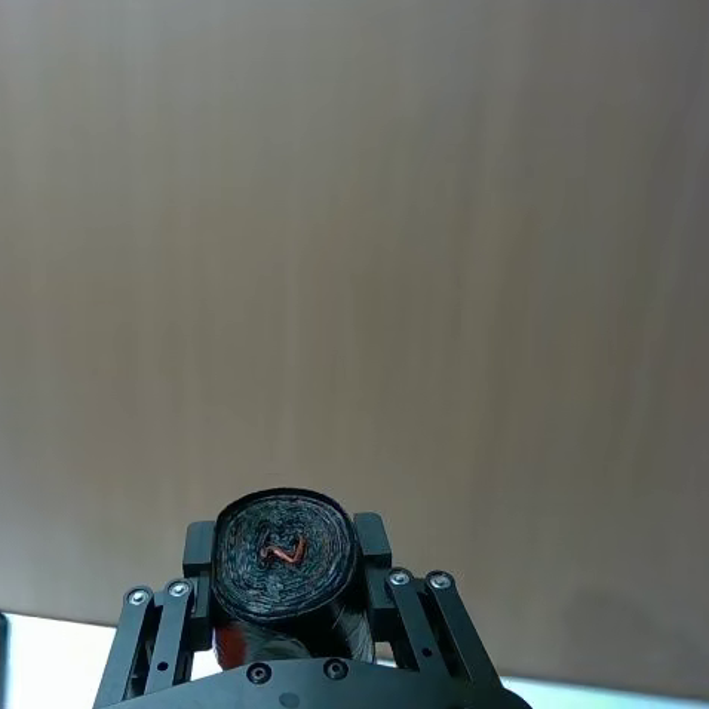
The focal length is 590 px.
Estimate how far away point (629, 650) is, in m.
0.495
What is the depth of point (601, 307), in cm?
41.2
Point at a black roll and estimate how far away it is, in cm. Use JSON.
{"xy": [285, 556], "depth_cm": 14.1}
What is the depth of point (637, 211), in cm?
38.8
